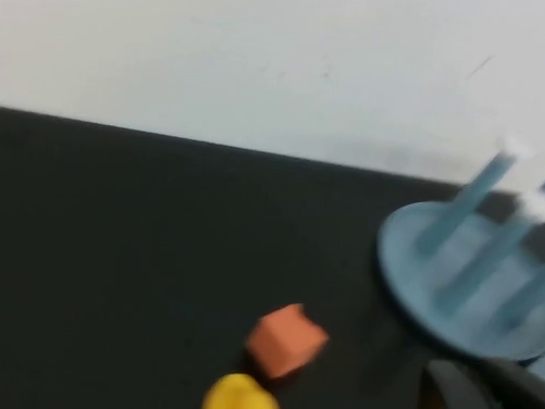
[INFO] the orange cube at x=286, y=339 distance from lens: 51.4cm.
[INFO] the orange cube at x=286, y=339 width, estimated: 5.4cm.
